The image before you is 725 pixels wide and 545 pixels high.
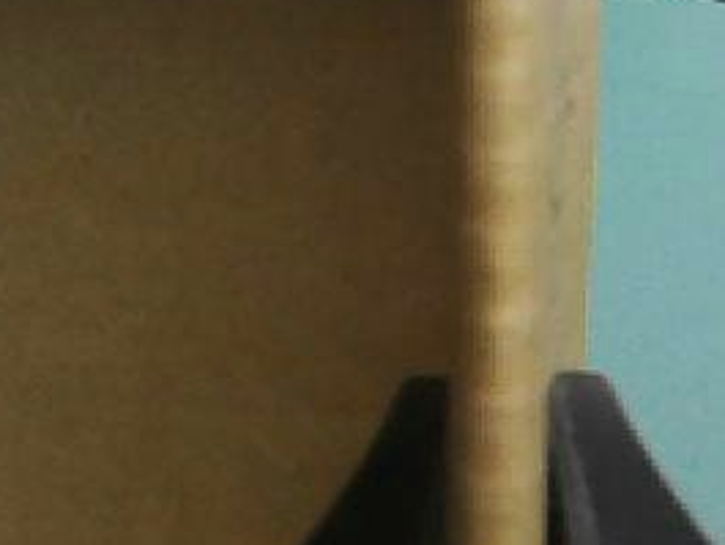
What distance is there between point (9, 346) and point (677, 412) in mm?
326

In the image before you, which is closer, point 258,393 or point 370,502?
point 370,502

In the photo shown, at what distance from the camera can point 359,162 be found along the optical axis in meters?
0.185

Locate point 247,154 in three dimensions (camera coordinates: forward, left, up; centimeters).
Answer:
(18.7, 1.6, 1.6)

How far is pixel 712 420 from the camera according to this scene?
0.477m

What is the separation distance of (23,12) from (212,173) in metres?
0.035

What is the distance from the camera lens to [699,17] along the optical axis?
547 millimetres

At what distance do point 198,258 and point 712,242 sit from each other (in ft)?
1.157

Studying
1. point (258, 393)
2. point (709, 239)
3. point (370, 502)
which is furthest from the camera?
point (709, 239)

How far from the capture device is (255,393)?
0.193m

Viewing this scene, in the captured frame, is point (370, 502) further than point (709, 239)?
No

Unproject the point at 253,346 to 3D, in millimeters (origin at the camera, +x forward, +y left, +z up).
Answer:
(192, 15, -10)

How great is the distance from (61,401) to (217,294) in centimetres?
2.7

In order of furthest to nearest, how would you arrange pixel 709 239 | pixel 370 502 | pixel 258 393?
pixel 709 239 → pixel 258 393 → pixel 370 502

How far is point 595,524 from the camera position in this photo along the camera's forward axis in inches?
3.67

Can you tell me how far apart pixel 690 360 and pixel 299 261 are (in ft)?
1.072

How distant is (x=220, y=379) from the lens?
0.193 m

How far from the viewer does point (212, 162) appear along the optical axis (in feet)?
0.618

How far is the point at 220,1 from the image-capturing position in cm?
18.5

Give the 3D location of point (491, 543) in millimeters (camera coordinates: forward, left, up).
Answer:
(89, -8, -17)

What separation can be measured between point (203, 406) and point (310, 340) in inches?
0.70

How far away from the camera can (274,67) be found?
0.185 metres
